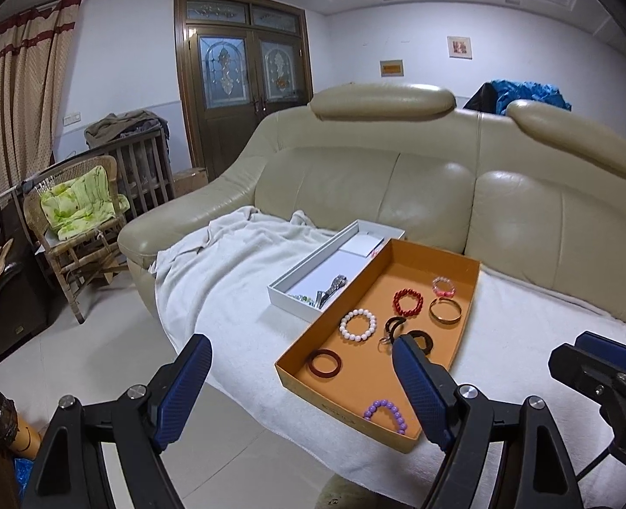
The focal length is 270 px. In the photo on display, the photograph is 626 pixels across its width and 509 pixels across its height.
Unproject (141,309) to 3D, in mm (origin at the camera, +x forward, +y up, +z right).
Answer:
(1124, -270, -861)

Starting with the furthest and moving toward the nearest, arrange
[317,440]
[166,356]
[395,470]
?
[166,356] → [317,440] → [395,470]

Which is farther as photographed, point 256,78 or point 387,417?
point 256,78

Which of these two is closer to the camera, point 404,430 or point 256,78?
point 404,430

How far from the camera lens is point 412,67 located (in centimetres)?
312.3

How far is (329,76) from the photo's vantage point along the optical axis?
3994 millimetres

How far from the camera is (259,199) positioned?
3.060ft

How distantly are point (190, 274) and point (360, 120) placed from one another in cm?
73.3

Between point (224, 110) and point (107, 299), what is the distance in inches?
100.22

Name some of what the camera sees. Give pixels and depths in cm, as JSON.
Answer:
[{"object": "beige leather sofa", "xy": [431, 185], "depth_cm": 64.8}, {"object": "orange cardboard tray", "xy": [472, 272], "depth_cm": 45.7}, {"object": "white blanket", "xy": [231, 281], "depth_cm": 56.9}, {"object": "white box", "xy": [296, 305], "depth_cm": 44.6}]

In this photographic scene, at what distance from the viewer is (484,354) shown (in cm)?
33.2

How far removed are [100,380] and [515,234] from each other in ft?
4.758

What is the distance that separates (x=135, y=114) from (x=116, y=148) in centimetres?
50.4

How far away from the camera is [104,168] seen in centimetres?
116.1

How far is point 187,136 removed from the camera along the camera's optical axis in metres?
2.444

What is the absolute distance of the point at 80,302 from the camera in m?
1.151

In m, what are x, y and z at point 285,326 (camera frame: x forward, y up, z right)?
(0.448, -0.125, -0.047)

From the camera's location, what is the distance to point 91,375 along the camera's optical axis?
2.393ft
